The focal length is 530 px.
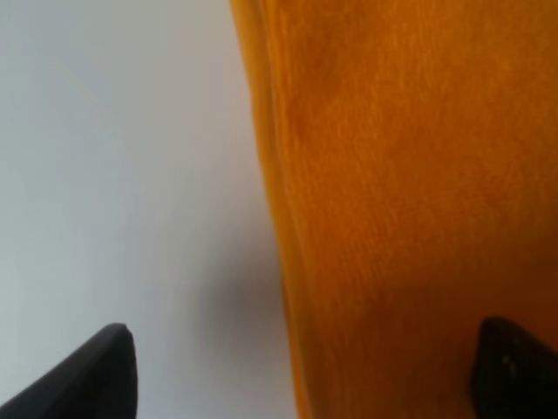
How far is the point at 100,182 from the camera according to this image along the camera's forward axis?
5.82 inches

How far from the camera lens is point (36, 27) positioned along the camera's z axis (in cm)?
14.6

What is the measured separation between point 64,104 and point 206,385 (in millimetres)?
87

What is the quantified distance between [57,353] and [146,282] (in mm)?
30

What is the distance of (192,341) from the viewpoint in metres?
0.150

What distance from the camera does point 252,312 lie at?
15.1 cm

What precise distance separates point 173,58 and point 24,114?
4.3 centimetres

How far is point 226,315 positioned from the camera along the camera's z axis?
15.1 cm

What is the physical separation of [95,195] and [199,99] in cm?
3.9

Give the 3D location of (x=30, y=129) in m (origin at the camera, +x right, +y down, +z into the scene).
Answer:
(-0.068, -0.021, 0.146)

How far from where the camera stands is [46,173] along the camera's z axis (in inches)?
5.77

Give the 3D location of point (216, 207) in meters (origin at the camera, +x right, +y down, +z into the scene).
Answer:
(-0.017, 0.000, 0.150)

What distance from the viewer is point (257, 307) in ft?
0.495

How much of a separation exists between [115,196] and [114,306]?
0.031 meters

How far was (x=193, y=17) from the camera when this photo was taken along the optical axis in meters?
0.150

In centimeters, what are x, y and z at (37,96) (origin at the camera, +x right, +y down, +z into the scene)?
(-6.6, -3.0, 14.6)

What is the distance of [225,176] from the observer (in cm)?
15.0

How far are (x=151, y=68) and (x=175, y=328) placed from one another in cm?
7.3
